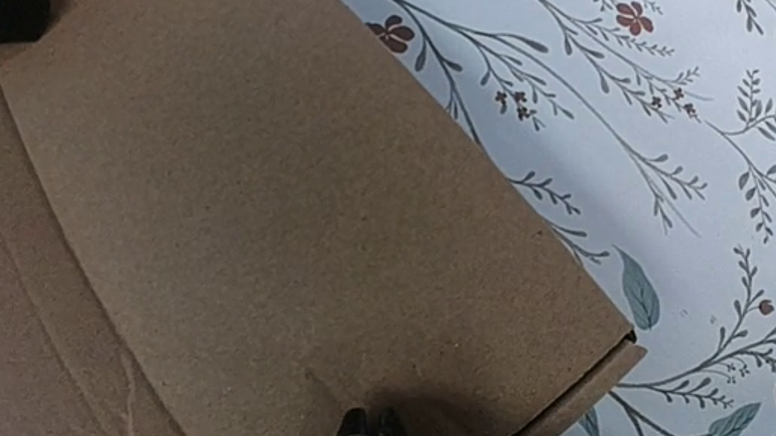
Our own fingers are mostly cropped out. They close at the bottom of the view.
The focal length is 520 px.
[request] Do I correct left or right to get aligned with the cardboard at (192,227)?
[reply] left
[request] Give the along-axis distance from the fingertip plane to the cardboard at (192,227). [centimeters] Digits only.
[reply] 3
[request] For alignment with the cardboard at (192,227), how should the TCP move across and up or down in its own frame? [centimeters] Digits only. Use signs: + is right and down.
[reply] (-4, -3)
